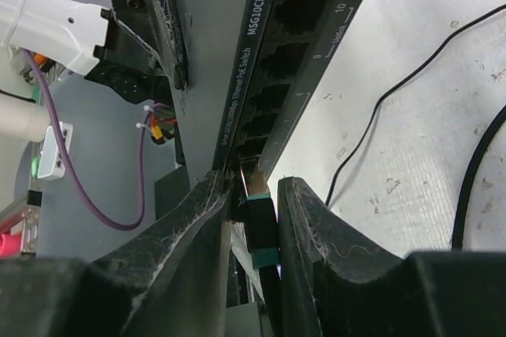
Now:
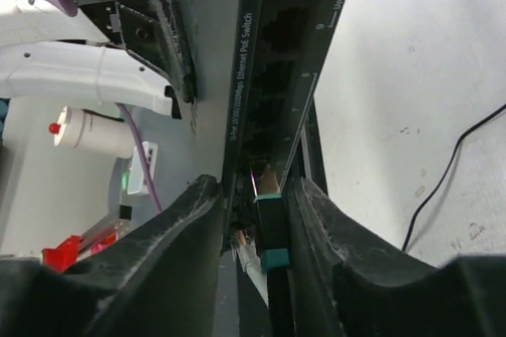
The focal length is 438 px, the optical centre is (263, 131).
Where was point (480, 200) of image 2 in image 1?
[396, 156]
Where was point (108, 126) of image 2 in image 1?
[18, 107]
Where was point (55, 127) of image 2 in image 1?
out of view
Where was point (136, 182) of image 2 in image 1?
[47, 164]
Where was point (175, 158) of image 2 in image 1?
[92, 138]
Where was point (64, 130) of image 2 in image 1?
out of view
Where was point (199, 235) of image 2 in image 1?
on the gripper
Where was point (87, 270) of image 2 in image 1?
on the gripper
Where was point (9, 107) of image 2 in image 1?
out of view
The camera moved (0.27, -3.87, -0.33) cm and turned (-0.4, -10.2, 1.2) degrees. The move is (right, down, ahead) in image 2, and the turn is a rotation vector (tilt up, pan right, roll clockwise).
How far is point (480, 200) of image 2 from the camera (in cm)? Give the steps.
In image 1: (396, 156)
Lens distortion: small
Without the rotation = (396, 156) rotated by (0.4, 10.2, -1.2) degrees = (487, 151)
Parallax in y = 151 - 200 = -49 px
Pixels from centre = 151 - 131 = 20 px
Depth = (focal length · move down - pixels from centre · move ahead) / parallax = (438 · (-3.87) - 20 · (-0.33)) / (-49) = (-1695.06 - (-6.6)) / (-49) = -1688.46 / (-49) = 34.5 cm
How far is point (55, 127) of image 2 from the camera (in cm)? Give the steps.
In image 1: out of view, so can't triangulate
Depth ≈ 90.7 cm
